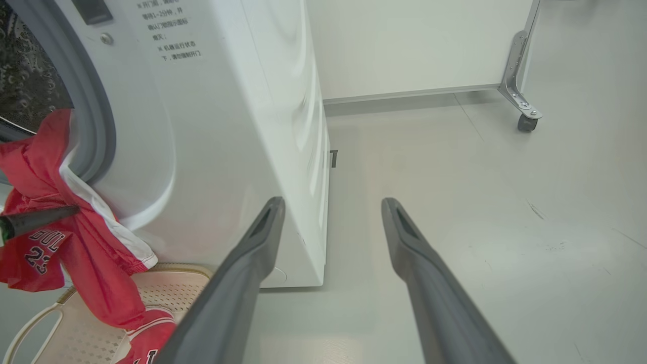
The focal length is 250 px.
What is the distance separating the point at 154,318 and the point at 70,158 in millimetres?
292

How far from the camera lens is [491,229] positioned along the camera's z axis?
0.534 meters

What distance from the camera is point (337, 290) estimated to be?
0.490 metres

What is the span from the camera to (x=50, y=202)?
11.50 inches

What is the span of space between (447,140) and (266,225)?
2.687 ft

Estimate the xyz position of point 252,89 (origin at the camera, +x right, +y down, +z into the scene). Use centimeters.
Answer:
(-6.1, -9.6, 21.1)

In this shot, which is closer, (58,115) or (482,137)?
(58,115)

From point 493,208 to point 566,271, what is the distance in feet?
0.596

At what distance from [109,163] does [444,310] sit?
1.183 ft

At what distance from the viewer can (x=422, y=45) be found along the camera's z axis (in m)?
0.744

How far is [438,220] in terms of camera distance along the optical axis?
57.3 cm

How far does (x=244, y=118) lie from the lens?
214 mm

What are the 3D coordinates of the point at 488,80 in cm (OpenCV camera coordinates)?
(54.8, -40.4, 80.6)

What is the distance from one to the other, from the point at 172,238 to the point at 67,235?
126mm

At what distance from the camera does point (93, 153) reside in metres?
0.266

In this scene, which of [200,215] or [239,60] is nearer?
[239,60]

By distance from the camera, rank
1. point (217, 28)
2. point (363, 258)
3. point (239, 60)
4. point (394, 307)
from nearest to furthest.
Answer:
1. point (217, 28)
2. point (239, 60)
3. point (394, 307)
4. point (363, 258)

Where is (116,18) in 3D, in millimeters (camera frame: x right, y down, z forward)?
(-156, -137, 174)

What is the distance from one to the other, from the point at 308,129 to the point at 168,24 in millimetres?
301

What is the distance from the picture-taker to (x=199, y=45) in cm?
17.2

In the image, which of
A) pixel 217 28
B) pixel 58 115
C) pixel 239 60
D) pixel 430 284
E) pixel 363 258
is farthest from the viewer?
pixel 363 258

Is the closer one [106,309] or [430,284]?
[430,284]

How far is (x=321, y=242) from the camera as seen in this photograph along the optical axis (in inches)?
19.54
